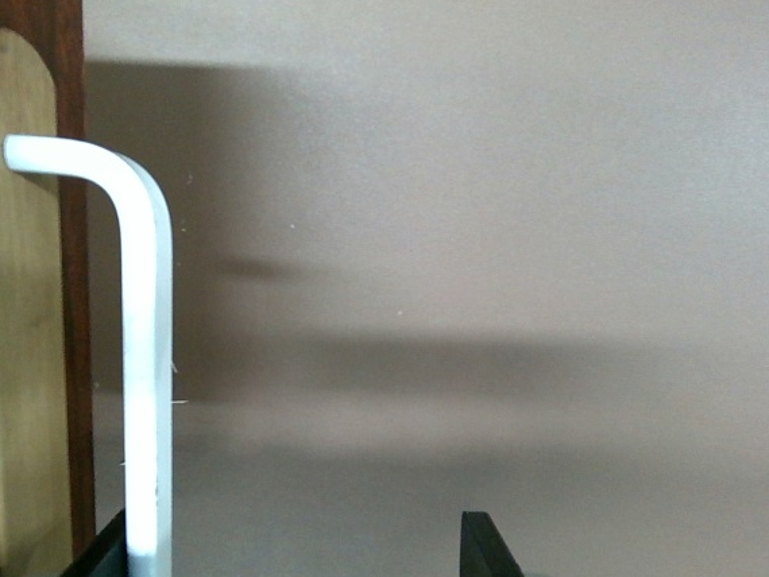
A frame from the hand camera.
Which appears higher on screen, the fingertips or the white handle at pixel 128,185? the white handle at pixel 128,185
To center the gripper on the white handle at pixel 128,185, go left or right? left
